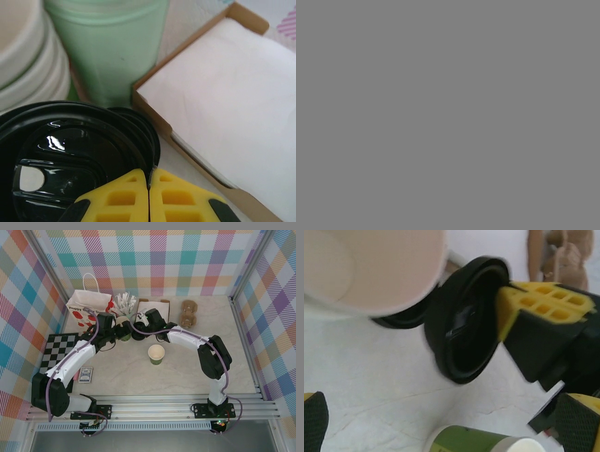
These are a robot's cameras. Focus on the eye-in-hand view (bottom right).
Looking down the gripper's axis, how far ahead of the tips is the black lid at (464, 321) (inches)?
4.3 inches
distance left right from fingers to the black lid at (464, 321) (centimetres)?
right by 1.8 centimetres
